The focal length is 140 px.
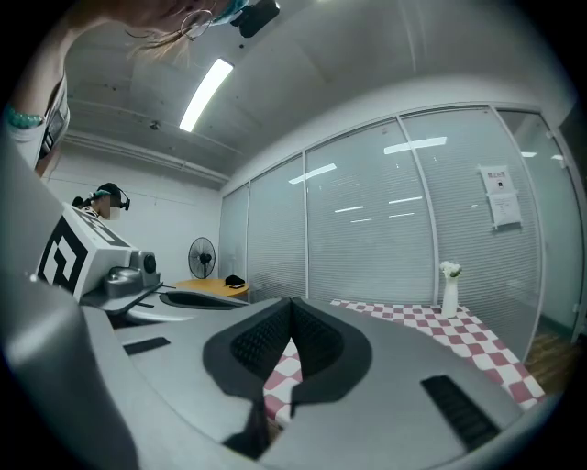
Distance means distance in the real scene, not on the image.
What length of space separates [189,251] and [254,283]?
1519 millimetres

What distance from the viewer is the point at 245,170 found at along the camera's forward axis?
7.734 ft

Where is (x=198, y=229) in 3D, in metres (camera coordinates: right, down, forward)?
(-1.943, -0.049, 2.466)

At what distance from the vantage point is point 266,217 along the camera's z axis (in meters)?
1.809

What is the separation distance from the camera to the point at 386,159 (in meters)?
0.974

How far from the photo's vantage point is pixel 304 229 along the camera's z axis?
1.412m

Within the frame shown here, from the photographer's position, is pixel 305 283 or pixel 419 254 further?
pixel 305 283

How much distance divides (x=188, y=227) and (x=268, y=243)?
187.9 centimetres

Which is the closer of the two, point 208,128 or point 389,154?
point 389,154

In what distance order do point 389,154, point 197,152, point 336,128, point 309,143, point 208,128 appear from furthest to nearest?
point 197,152
point 208,128
point 309,143
point 336,128
point 389,154

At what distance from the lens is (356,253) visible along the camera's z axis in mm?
1079

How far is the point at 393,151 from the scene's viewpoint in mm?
937

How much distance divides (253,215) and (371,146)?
67.38 inches

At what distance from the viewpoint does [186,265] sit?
7.246 feet

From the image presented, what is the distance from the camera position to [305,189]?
4.819 ft

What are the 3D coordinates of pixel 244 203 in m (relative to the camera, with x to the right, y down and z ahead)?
(-0.843, -0.473, 2.218)

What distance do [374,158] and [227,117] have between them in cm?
266.3

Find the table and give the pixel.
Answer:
(459, 332)
